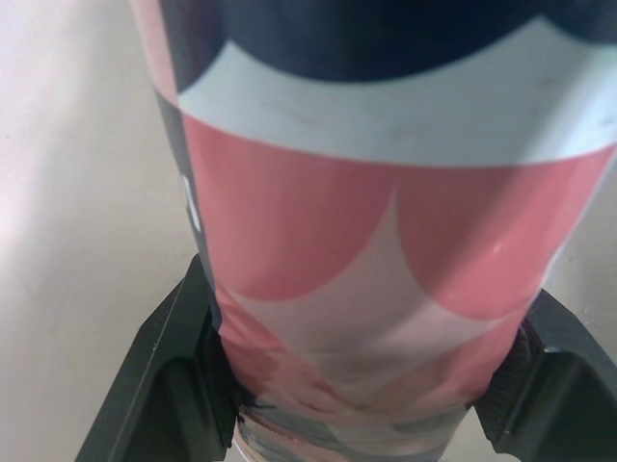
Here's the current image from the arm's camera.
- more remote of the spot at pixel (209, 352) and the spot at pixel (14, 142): The spot at pixel (14, 142)
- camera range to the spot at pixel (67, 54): 15.4 cm
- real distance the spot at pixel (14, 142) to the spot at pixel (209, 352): 13.6 cm
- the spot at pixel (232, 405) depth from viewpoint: 6.9 cm
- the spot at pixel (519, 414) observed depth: 6.3 cm
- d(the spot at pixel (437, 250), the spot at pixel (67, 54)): 17.1 cm
